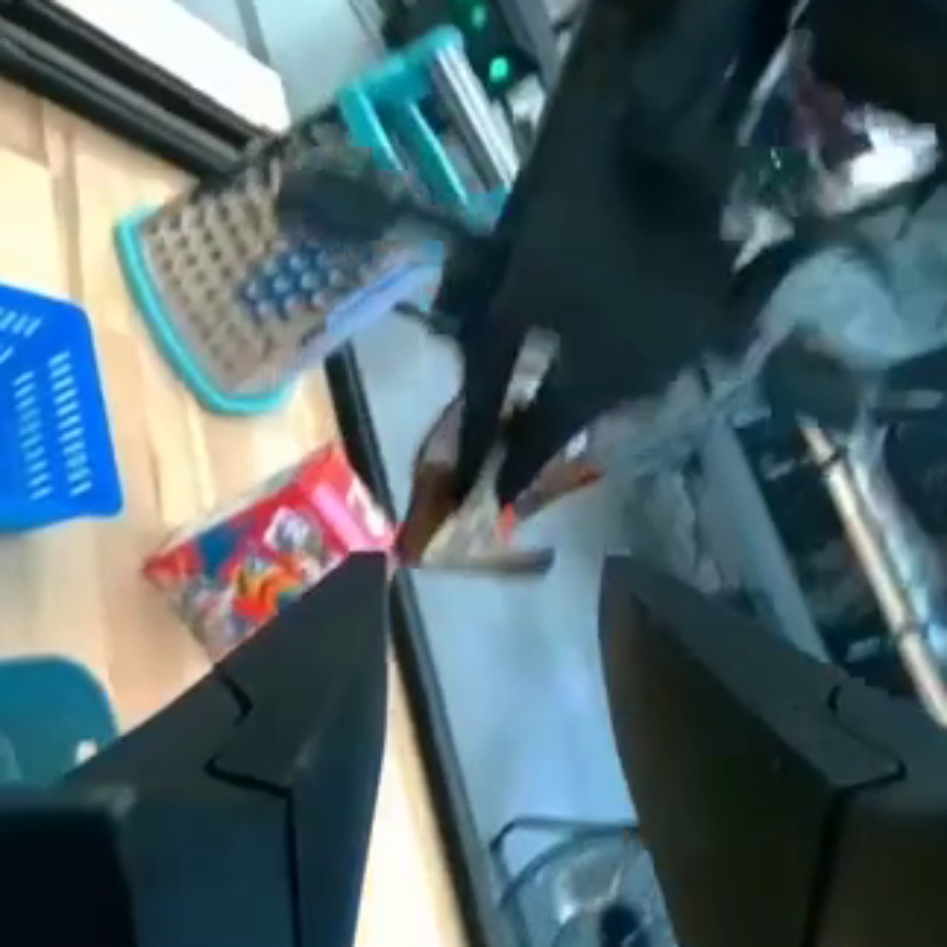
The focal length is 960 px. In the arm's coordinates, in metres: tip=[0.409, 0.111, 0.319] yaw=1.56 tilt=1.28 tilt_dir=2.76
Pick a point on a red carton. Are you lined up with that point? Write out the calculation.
Red carton: pixel (238, 561)
Spot straight below the gripper: left of the image
Gap right in the image ≈ 0.178 m
Gap up in the image ≈ 0.224 m
Image right, in the arm's axes = (cos(yaw), sin(yaw)) = (cos(1.56), sin(1.56)) = (0.011, 1.000)
Image up, in the arm's axes = (-sin(yaw), cos(yaw)) = (-1.000, 0.011)
Move = gap right * image right + gap up * image up = 0.178 * (0.011, 1.000) + 0.224 * (-1.000, 0.011) = (-0.222, 0.180) m
New position = tip + move = (0.409, 0.111) + (-0.222, 0.180) = (0.187, 0.291) m
Length of the move = sqrt((-0.222)^2 + 0.180^2) = 0.286 m
Lined up (within 0.02 m)? 0.286 >= 0.02, so no
